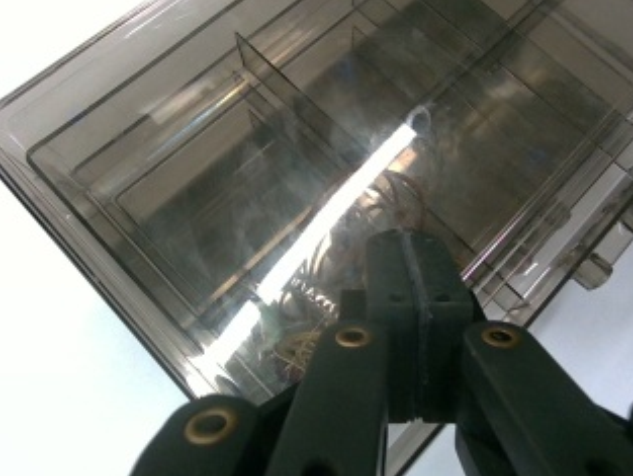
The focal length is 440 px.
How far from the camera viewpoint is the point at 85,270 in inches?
4.64

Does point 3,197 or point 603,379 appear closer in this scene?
point 603,379

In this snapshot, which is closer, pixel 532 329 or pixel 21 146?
pixel 21 146

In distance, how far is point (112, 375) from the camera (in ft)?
0.682

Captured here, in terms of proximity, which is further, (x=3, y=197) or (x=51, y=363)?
(x=3, y=197)

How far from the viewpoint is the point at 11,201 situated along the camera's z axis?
231 mm

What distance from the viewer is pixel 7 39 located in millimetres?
255

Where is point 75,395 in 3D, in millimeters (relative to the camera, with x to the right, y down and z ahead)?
(-107, 71, 206)

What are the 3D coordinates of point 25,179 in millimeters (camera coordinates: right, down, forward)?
(-79, -16, 127)

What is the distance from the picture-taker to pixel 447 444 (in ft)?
0.638

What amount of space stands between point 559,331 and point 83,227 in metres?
0.206

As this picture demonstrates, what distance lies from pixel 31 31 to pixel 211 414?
10.98 inches

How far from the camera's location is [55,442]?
0.201m

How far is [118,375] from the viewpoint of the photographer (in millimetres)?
208

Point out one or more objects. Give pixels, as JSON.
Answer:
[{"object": "box lid", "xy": [336, 128]}]

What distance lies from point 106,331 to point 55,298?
2.9 cm

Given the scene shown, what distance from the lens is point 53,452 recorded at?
20.0 centimetres

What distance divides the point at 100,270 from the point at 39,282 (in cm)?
12.6
